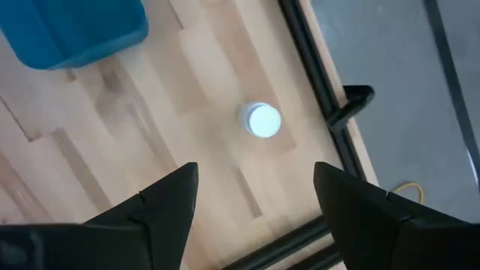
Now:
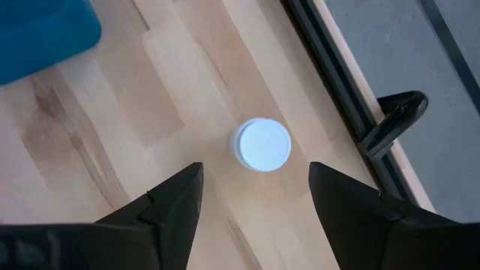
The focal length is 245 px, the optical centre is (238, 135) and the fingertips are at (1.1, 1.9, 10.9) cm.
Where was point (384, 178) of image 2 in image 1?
[340, 144]
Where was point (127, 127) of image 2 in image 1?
[167, 101]
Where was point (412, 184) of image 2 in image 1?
[358, 150]
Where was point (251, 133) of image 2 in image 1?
[258, 115]
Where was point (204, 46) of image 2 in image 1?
[223, 44]
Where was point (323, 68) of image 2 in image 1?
[306, 63]
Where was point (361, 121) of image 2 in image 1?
[329, 104]
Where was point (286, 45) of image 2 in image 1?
[282, 43]
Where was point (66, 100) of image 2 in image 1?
[124, 79]
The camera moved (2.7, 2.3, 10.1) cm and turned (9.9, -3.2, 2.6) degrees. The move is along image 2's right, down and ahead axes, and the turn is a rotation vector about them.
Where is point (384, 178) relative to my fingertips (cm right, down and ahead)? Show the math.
Same point in image 1: (340, 144)
Lens distortion: small
Without the rotation = (340, 144) rotated by (-9.9, 3.2, -2.6) degrees = (360, 183)
Disparity in x = 360 - 384 = -24 px
Pixels from centre = 360 - 238 = 122 px
Depth = (focal length × move right - pixels from centre × move ahead) / disparity = (245 × 2.7 - 122 × 10.1) / (-24) = (661.5 - 1232.2) / (-24) = -570.7 / (-24) = 23.8 cm
Right of the camera = (x - centre x) × depth / focal length = (384 - 238) × 23.8 / 245 = 14.2 cm
Down from the camera = (y - centre y) × depth / focal length = (178 - 135) × 23.8 / 245 = 4.2 cm
Offset = (right, down, depth) - fingertips = (14.2, 4.2, 23.8) - (1.1, 1.9, 10.9) = (13.1, 2.3, 12.9) cm
Between the fingers? no
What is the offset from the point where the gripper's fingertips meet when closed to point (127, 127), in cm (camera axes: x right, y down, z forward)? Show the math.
Same point in image 1: (167, 101)
Lens distortion: small
Without the rotation = (167, 101) rotated by (-9.9, 3.2, -2.6) degrees = (182, 147)
Disparity in x = 182 - 127 = 55 px
Pixels from centre = 182 - 238 = -56 px
Depth = (focal length × move right - pixels from centre × move ahead) / disparity = (245 × 2.7 - (-56) × 10.1) / 55 = (661.5 - (-565.6)) / 55 = 1227.1 / 55 = 22.3 cm
Right of the camera ≈ -10.3 cm
Down from the camera ≈ -0.7 cm
Offset = (right, down, depth) - fingertips = (-10.3, -0.7, 22.3) - (1.1, 1.9, 10.9) = (-11.4, -2.6, 11.4) cm
Between the fingers? no
